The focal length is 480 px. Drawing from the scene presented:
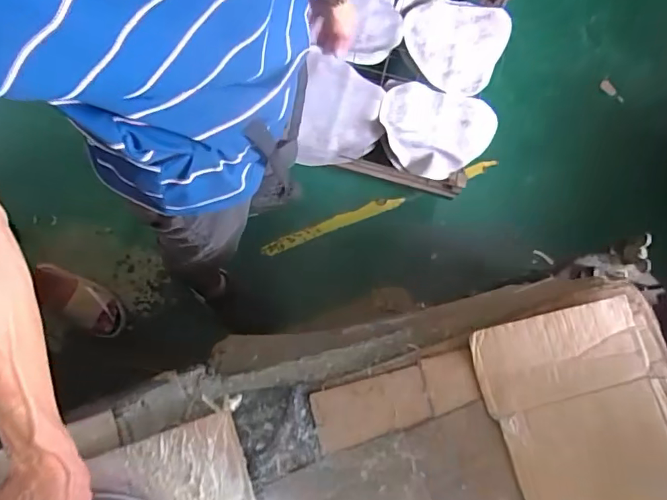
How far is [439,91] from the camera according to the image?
1.45 m

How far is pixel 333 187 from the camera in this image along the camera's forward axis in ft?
5.04

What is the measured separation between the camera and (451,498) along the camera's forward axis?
0.65 metres

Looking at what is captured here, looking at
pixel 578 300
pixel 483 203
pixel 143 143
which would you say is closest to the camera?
pixel 143 143

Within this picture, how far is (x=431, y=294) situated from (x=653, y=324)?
2.510ft

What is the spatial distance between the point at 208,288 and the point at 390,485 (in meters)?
0.84

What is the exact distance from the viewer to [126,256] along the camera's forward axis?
56.06 inches

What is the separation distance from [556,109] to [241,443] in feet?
5.32

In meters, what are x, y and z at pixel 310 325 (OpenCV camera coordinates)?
(-0.071, 0.229, 1.476)

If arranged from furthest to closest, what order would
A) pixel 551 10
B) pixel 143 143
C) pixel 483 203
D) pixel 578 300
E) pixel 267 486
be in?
pixel 551 10 → pixel 483 203 → pixel 578 300 → pixel 267 486 → pixel 143 143

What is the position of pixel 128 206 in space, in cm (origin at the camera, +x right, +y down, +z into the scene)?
(-62.5, -13.4, 144.5)

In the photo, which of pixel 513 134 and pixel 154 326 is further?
pixel 513 134

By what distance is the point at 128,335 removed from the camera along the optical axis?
1.36 meters

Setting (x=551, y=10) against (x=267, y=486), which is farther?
(x=551, y=10)

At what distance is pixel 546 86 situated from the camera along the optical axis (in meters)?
1.75

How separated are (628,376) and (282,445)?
497 mm

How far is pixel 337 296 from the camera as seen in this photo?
1.51 metres

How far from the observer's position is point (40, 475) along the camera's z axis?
456mm

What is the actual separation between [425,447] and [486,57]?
1250 mm

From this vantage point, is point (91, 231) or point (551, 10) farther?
point (551, 10)

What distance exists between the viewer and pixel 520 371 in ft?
2.26

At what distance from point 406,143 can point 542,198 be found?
0.57 metres

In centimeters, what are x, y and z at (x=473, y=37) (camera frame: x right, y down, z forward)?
(44.0, -67.4, 151.0)
